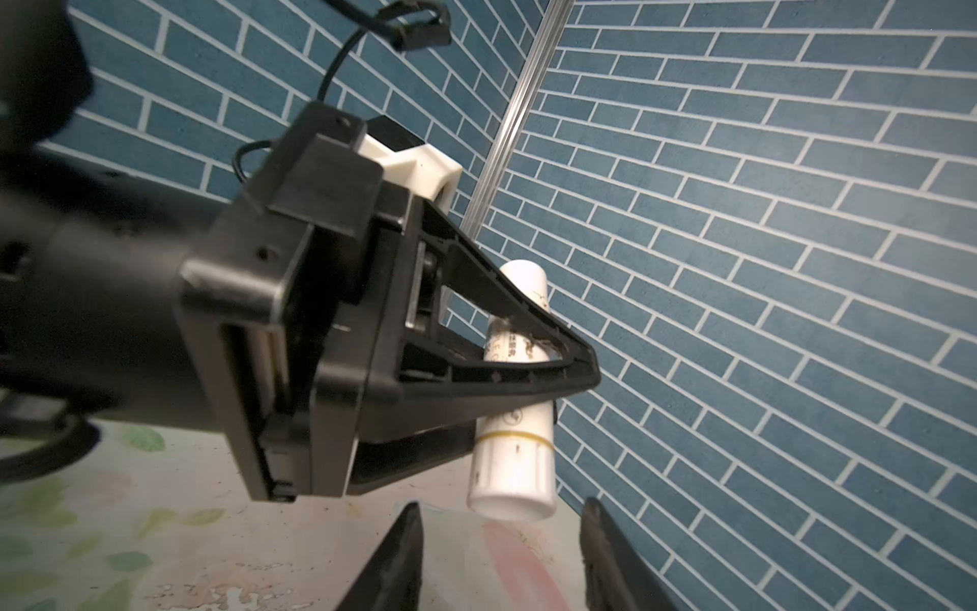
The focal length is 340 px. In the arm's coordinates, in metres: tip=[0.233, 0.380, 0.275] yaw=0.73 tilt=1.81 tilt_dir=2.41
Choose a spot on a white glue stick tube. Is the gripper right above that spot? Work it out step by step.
White glue stick tube: pixel (513, 461)
Going straight down, the gripper lands at: (493, 517)
Gap right in the image ≈ 0.000 m
Gap up in the image ≈ 0.006 m
Image right, in the arm's axes = (cos(yaw), sin(yaw)) = (cos(0.73), sin(0.73)) = (0.745, 0.667)
Image up, in the arm's axes = (-sin(yaw), cos(yaw)) = (-0.667, 0.745)
Move = gap right × image right + gap up × image up = 0.000 × (0.745, 0.667) + 0.006 × (-0.667, 0.745) = (-0.004, 0.004) m
New position = tip + move = (0.233, 0.380) + (-0.004, 0.004) = (0.229, 0.384) m
Distance to move = √((-0.004)² + 0.004²) = 0.006 m
Lined up (within 0.02 m)? 0.006 < 0.02, so yes
